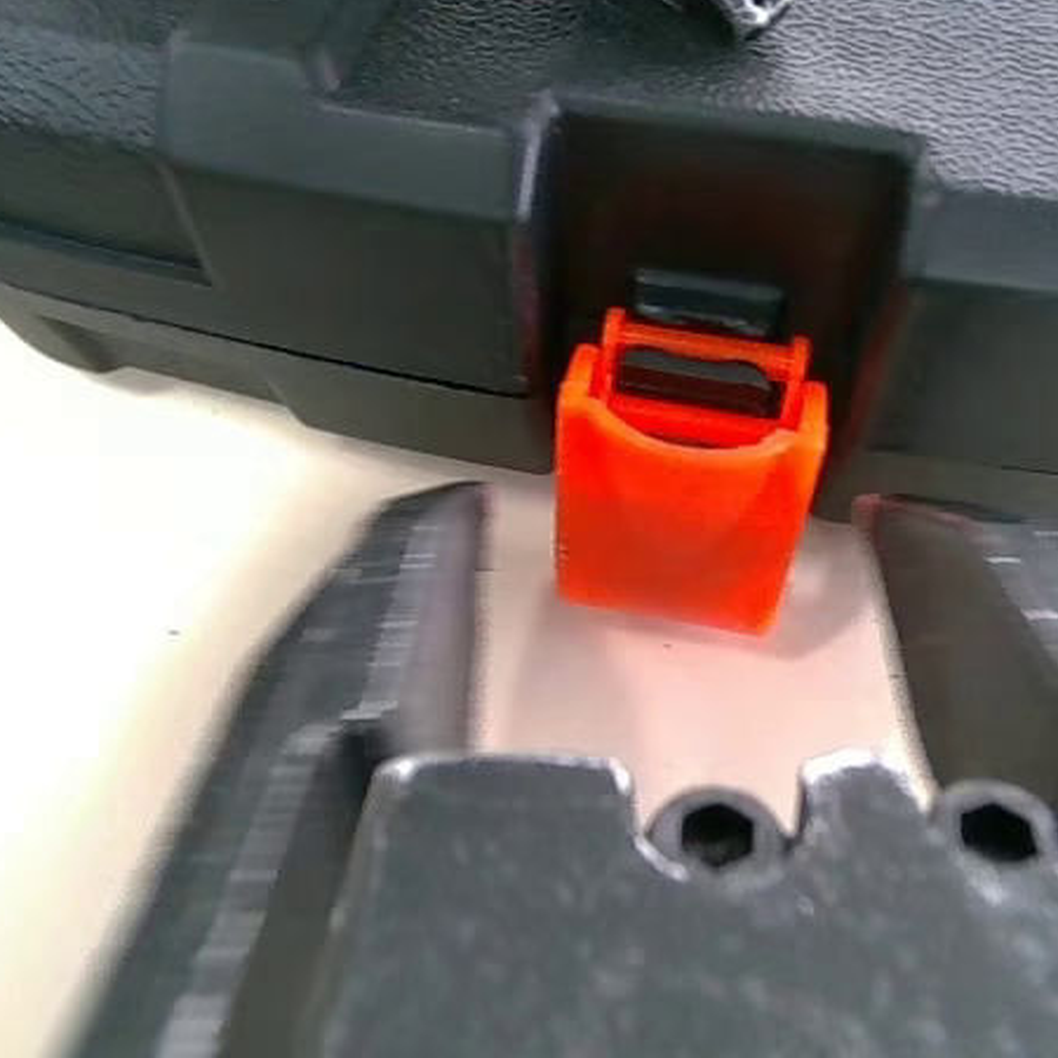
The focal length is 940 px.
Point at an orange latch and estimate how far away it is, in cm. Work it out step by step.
Pixel: (687, 478)
Edge pixels: (555, 450), (815, 492)
Apparent size = sqrt((815 - 555)**2 + (492 - 450)**2) = 263 px
Physical size ~ 2.8 cm
Depth = focal length * physical size / apparent size = 940 * 2.8 / 263 = 10.0 cm
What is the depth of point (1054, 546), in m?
0.086
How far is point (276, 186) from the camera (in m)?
0.093
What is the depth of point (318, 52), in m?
0.093
